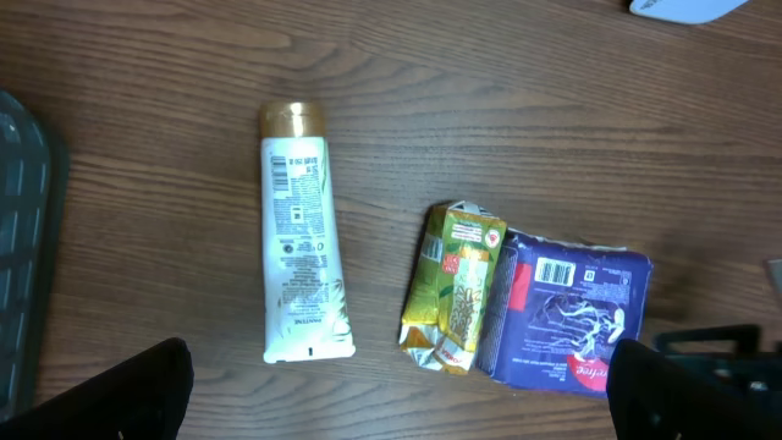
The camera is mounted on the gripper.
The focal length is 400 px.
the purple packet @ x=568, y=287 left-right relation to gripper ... Right
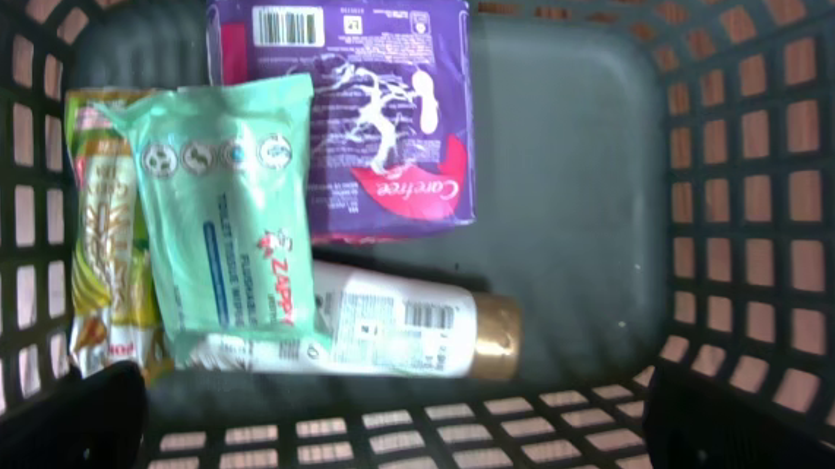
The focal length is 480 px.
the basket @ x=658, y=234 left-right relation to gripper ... Right
